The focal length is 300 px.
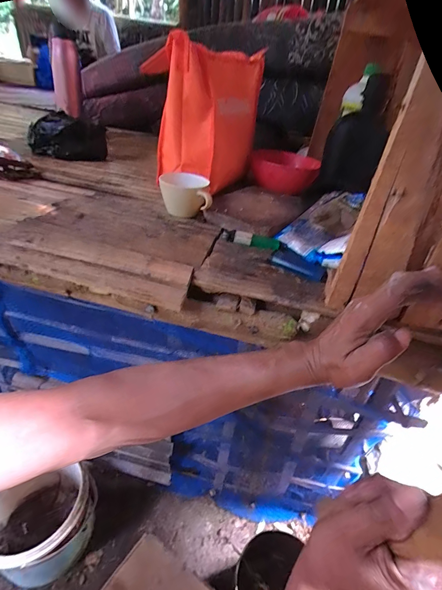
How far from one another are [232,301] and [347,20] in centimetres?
60.2

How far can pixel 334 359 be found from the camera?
260mm

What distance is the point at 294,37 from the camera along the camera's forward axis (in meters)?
0.73

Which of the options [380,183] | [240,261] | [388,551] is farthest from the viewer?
[240,261]

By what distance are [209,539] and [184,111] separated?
0.85 m

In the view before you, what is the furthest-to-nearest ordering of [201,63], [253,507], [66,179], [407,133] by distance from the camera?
[253,507] → [66,179] → [201,63] → [407,133]

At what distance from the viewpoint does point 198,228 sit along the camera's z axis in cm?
45.7

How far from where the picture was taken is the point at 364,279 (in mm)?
289

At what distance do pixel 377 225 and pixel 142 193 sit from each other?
1.380ft

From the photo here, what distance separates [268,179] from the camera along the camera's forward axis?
62.0 centimetres

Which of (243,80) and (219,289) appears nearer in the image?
(219,289)

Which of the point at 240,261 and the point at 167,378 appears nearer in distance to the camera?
the point at 167,378

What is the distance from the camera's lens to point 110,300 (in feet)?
1.21

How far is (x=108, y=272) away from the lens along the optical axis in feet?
1.08

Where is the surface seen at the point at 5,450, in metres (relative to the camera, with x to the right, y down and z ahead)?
(-0.142, 0.103, 0.202)

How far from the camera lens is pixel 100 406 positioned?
0.863ft

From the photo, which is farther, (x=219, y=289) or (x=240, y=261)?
(x=240, y=261)

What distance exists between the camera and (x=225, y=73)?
0.53 meters

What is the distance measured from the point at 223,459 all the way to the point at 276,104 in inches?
35.49

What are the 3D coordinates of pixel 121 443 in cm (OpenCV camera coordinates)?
(-8.9, 13.2, 27.1)

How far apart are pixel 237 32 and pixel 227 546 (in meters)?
1.17

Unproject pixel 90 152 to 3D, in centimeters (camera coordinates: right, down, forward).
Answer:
(-28.8, -31.6, 67.5)

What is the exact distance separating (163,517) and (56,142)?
0.83 meters
